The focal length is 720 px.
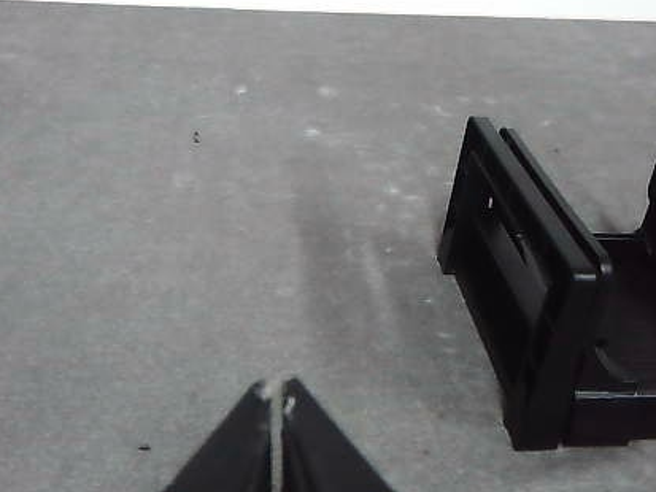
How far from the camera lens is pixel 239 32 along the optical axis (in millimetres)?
640

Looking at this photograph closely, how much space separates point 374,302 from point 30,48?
39.8 cm

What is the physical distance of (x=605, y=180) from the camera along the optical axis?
1.505 feet

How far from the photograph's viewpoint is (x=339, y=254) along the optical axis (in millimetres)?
367

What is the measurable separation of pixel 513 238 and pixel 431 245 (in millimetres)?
95

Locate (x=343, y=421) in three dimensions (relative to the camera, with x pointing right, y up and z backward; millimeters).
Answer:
(6, -66, -275)

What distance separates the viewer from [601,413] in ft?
0.889

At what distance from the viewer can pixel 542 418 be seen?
0.266 metres

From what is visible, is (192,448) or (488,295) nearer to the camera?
(192,448)

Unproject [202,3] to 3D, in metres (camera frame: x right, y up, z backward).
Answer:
(-0.120, 0.232, -0.680)

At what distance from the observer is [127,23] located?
641 mm

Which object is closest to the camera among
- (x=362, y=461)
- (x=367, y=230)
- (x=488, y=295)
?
(x=362, y=461)

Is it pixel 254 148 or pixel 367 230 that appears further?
pixel 254 148

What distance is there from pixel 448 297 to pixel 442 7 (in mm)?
446

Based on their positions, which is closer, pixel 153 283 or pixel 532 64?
pixel 153 283

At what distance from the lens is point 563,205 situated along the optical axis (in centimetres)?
26.4

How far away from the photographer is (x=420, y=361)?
1.009 feet

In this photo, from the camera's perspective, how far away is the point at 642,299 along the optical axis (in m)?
0.347

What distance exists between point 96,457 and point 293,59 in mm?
418

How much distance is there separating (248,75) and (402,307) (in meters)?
0.291

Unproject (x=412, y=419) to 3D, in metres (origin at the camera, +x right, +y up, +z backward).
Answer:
(0.032, -0.066, -0.280)

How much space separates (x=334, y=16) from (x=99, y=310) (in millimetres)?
472

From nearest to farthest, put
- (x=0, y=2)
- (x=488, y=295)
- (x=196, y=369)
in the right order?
(x=196, y=369), (x=488, y=295), (x=0, y=2)
